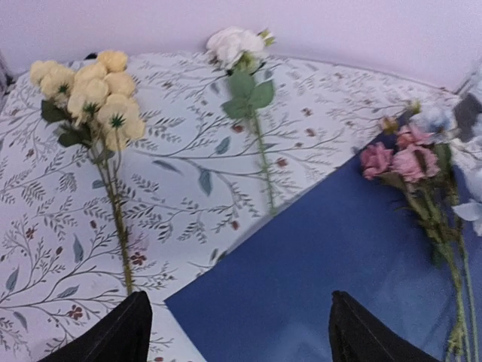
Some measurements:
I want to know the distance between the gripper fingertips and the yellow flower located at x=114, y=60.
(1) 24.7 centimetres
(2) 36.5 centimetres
(2)
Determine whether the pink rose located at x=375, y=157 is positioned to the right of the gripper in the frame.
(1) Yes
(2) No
(1)
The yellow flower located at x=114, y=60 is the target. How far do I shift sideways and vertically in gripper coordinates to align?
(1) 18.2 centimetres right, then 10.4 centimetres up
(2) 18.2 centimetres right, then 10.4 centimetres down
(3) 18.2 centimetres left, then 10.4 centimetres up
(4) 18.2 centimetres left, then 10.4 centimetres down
(3)
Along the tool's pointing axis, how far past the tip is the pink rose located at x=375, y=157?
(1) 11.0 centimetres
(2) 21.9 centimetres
(2)
